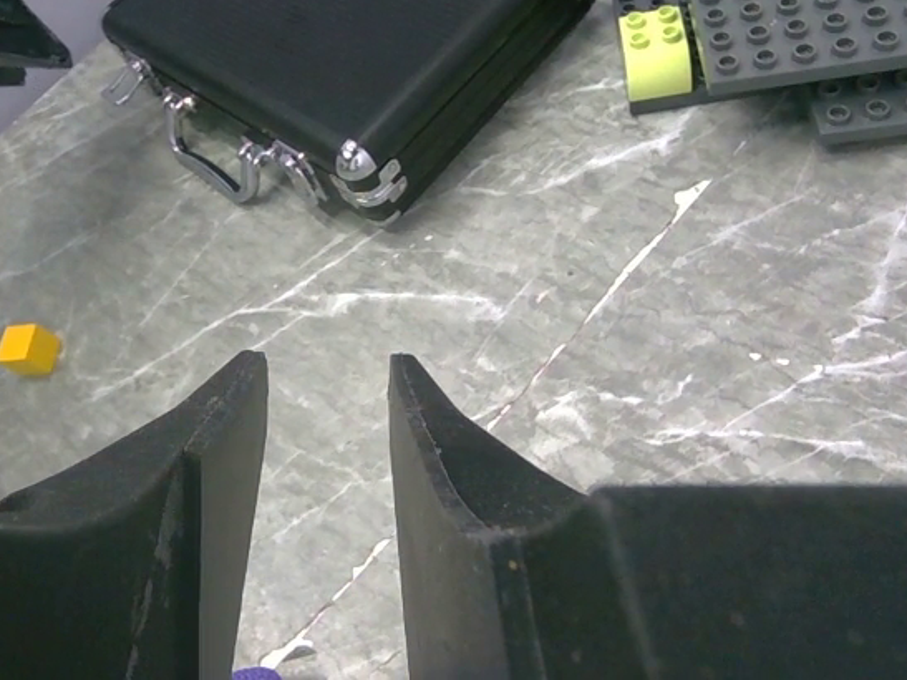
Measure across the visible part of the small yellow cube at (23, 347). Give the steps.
Physical size ≈ 3.5 cm
Opposite edges: (0, 340), (55, 358)
Size in the image = √((55 - 0)² + (358 - 340)²) = 58 px
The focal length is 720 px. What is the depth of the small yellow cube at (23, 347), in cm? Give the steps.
Distance from the camera = focal length × physical size / size in the image = 720 × 3.5 / 58 = 43.4 cm
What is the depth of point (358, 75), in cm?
39.9
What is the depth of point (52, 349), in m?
0.462
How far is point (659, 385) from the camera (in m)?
0.324
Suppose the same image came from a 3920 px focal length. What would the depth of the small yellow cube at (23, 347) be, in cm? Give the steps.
Distance from the camera = focal length × physical size / size in the image = 3920 × 3.5 / 58 = 236.6 cm
